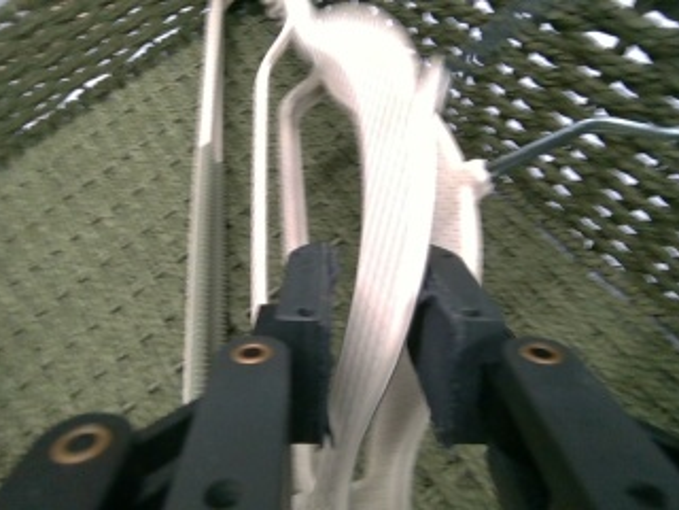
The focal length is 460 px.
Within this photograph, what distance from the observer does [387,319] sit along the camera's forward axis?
9.1 cm

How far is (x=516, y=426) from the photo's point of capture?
0.067m

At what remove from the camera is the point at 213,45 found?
26.7cm

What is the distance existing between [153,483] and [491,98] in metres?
0.170

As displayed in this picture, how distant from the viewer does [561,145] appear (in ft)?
0.543

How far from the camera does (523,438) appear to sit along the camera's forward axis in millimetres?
61

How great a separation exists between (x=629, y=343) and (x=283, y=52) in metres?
0.225

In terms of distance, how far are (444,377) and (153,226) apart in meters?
0.193

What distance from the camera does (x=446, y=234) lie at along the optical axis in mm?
121

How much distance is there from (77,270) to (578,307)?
0.230m

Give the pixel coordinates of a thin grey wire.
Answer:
(616, 128)

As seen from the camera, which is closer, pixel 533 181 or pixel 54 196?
pixel 533 181

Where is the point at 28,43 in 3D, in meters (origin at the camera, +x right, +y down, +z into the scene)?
(-0.164, -0.112, 0.236)

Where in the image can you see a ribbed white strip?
[397, 213]

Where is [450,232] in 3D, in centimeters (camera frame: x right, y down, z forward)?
(2.9, -0.6, 12.2)

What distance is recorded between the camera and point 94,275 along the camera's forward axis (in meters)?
0.223

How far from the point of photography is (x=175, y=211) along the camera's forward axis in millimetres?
233

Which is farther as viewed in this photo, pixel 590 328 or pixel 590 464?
pixel 590 328

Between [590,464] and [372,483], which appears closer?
[590,464]
